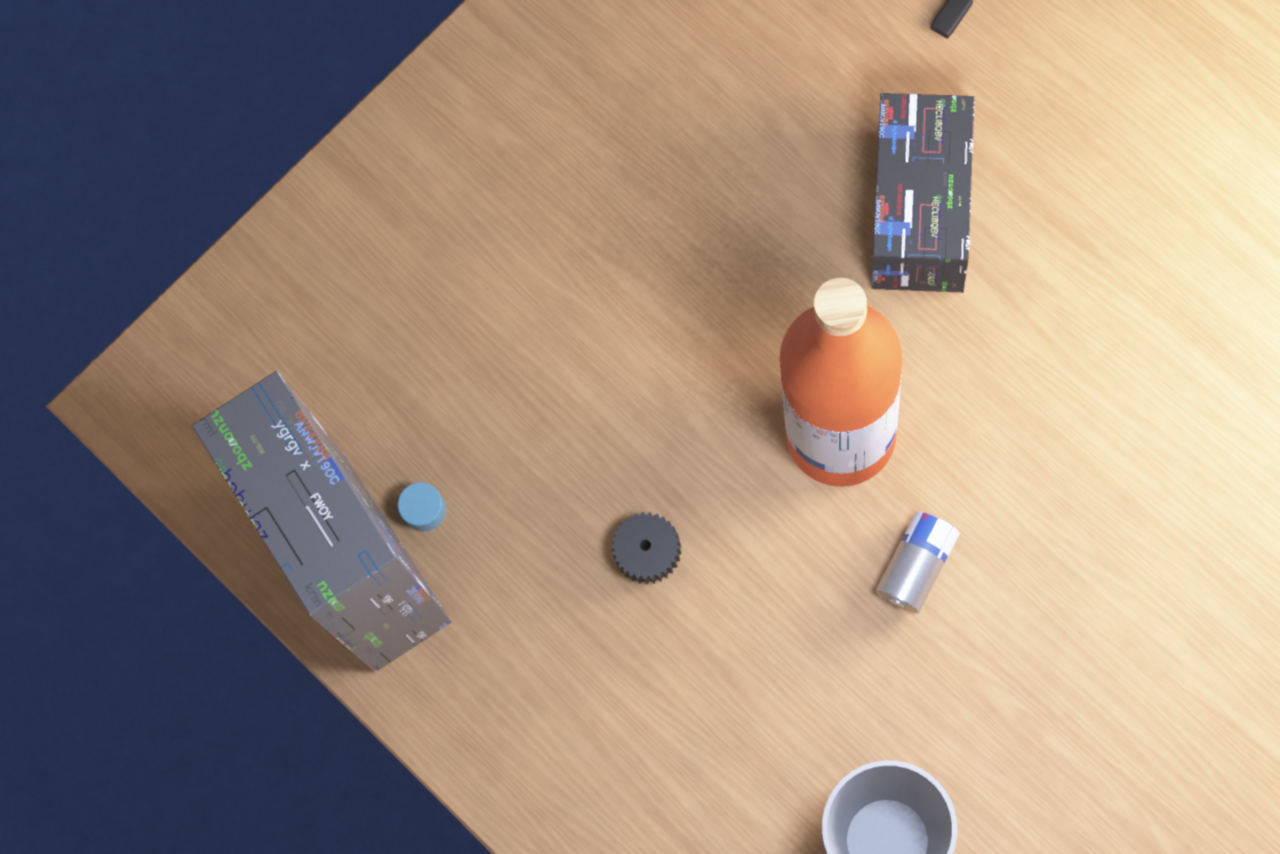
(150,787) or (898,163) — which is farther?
(150,787)

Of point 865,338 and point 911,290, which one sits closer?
point 865,338

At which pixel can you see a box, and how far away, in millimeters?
(923,192), 1689 millimeters

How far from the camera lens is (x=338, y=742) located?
248.4 centimetres

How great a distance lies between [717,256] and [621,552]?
22.7 cm

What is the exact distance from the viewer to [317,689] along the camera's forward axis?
8.198 ft

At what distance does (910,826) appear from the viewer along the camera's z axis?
165.2 centimetres

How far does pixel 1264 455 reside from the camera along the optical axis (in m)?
1.700

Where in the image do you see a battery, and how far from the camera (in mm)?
[917,562], 1667 mm

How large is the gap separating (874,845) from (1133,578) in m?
0.251

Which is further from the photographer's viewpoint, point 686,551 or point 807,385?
point 686,551

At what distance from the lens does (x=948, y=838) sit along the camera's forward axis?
1575 millimetres

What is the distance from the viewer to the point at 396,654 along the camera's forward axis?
66.99 inches

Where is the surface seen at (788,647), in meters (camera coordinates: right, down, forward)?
(0.101, 0.149, 1.693)

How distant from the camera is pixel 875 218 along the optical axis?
1687 millimetres

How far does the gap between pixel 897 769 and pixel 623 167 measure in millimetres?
485

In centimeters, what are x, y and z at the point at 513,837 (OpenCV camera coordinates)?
(-8.5, 27.5, 167.5)

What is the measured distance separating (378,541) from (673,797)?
30.4 centimetres

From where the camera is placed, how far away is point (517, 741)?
1.691 meters
